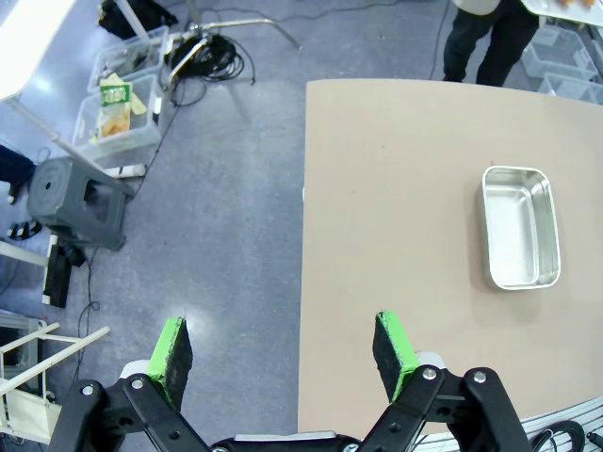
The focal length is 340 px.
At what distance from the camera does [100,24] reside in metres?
1.75

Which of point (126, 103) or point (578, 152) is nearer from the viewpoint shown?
point (578, 152)

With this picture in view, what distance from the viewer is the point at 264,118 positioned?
5.414 ft

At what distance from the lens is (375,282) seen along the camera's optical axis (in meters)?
0.50

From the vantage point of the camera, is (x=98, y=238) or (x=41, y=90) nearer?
(x=98, y=238)

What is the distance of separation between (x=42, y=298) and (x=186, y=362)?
84.67 inches

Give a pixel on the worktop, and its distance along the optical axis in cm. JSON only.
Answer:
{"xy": [396, 188], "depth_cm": 52.8}

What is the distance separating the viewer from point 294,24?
1.78m

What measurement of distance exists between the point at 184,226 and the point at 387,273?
50.37 inches

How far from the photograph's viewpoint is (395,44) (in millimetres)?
1657

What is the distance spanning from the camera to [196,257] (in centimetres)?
152.7

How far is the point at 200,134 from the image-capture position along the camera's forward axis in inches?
66.33

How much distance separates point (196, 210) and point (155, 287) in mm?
422

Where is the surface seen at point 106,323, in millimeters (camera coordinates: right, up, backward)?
(-995, -474, -1514)

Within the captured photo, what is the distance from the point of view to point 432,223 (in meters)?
0.51

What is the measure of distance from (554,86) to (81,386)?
2.21 metres

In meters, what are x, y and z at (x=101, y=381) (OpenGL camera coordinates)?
(-1.039, -0.785, -1.443)

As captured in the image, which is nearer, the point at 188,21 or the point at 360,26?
the point at 360,26
